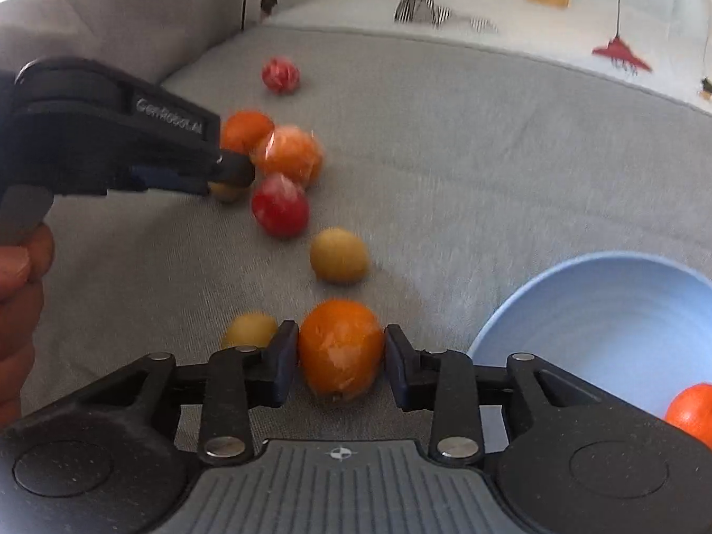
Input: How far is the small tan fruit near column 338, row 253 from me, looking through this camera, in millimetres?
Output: Around 188 mm
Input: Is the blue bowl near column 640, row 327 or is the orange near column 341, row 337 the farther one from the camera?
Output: The blue bowl
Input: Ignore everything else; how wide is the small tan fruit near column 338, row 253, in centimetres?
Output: Around 2.9 cm
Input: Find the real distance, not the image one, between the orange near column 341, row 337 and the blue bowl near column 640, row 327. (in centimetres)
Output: Around 15.3 cm
